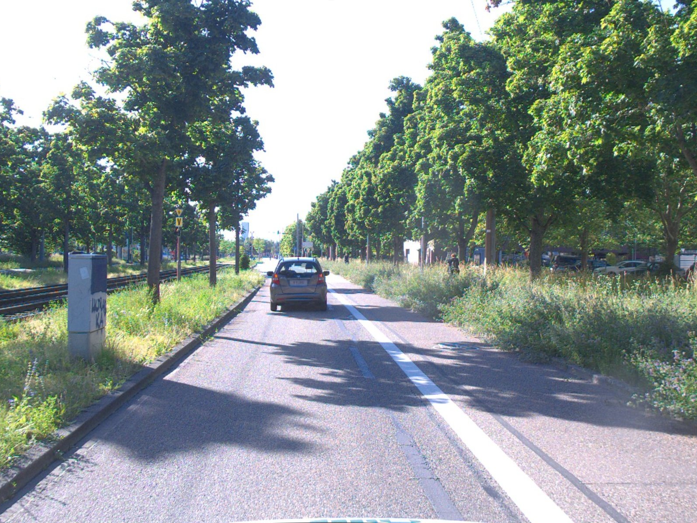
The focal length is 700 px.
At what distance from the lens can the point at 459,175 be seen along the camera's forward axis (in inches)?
1093

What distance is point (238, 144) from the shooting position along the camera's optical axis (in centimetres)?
2446

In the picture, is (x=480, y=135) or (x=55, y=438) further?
(x=480, y=135)

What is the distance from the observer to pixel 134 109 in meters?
14.7

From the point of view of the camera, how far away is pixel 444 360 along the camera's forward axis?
35.3 ft

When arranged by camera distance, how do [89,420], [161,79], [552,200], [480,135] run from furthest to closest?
[480,135] → [552,200] → [161,79] → [89,420]

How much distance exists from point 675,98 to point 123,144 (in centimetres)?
1032

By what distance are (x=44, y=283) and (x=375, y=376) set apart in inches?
1199

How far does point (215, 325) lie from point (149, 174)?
3.37m

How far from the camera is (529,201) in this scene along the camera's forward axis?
28167mm

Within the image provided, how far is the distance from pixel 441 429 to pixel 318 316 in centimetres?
1247

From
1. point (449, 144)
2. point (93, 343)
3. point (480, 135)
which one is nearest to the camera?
point (93, 343)

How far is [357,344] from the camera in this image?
41.7ft

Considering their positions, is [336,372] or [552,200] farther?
[552,200]

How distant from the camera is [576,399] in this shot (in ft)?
25.8

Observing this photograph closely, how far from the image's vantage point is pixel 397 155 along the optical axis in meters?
39.9

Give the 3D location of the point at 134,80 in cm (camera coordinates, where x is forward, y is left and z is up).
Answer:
(1416, 435, 350)

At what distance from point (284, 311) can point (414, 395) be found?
11.9m

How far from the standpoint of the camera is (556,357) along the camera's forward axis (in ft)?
33.3

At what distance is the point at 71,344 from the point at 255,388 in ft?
8.98

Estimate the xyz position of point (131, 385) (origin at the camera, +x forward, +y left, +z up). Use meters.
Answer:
(7.92, 2.46, -1.34)

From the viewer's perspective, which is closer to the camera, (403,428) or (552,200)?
(403,428)

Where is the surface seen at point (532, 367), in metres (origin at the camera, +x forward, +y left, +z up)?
(10.11, -2.63, -1.44)
